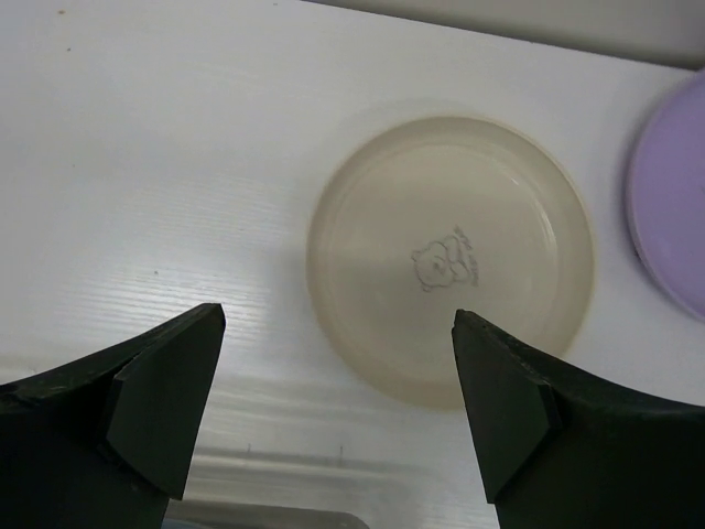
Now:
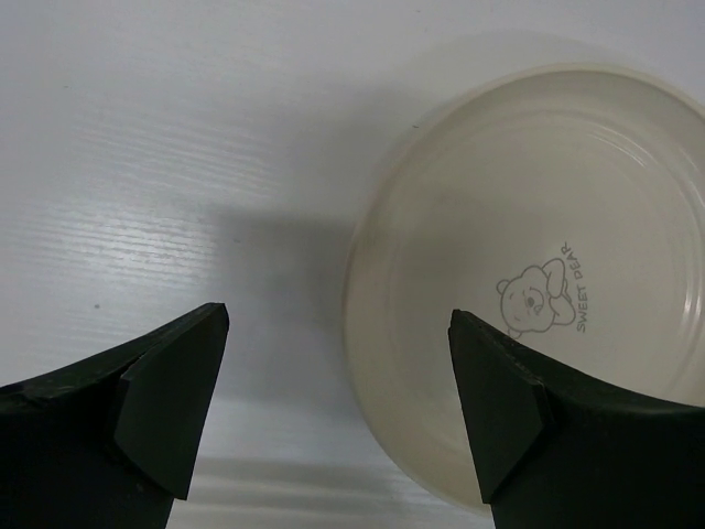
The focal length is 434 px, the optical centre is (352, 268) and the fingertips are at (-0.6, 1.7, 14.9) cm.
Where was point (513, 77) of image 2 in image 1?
[401, 124]
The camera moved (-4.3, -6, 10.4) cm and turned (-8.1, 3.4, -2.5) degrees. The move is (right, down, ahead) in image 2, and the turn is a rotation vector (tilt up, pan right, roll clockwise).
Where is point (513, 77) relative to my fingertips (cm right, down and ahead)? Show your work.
Match in image 1: (401, 124)
Lens distortion: small
Corrected for the turn = (401, 124) rotated by (8.1, -3.4, 2.5) degrees = (385, 55)
Parallax in x = 385 - 513 = -128 px
Pixels from centre = 385 - 352 = 33 px
Depth = (focal length × move right - pixels from centre × move ahead) / parallax = (434 × (-4.3) - 33 × 10.4) / (-128) = (-1866.2 - 343.2) / (-128) = -2209.4 / (-128) = 17.3 cm
Right of the camera = (x - centre x) × depth / focal length = (513 - 352) × 17.3 / 434 = 6.4 cm
Down from the camera = (y - centre y) × depth / focal length = (77 - 268) × 17.3 / 434 = -7.6 cm
Offset = (right, down, depth) - fingertips = (6.4, -7.6, 17.3) - (-0.6, 1.7, 14.9) = (7.0, -9.3, 2.4) cm
Between the fingers? no
